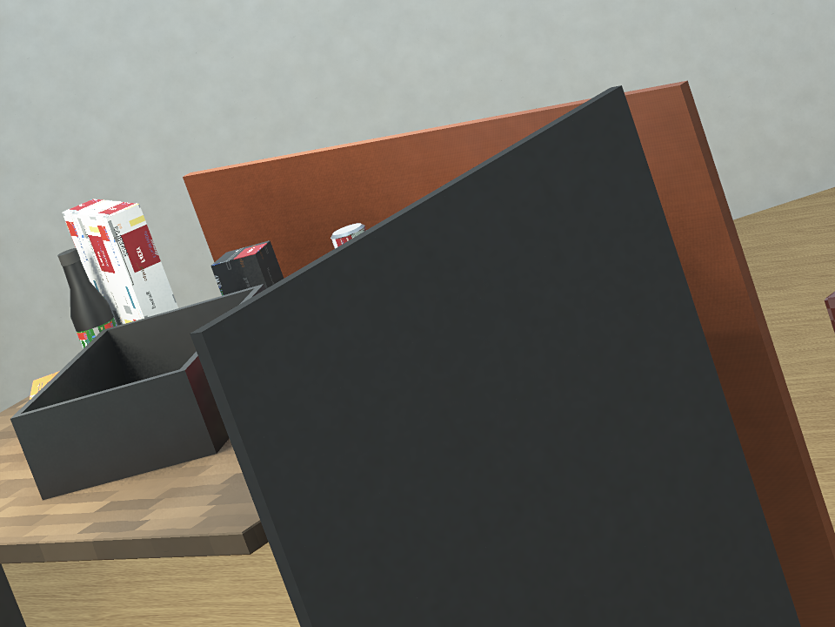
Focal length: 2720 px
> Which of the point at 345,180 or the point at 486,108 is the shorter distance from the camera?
point at 345,180
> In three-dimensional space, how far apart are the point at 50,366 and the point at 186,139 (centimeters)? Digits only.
74
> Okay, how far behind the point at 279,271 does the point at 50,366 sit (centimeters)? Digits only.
328
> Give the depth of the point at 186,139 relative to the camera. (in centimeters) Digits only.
725
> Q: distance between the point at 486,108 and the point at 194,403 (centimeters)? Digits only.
373
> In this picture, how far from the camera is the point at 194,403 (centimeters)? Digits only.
355
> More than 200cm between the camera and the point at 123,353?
yes
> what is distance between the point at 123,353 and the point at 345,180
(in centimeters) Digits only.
56
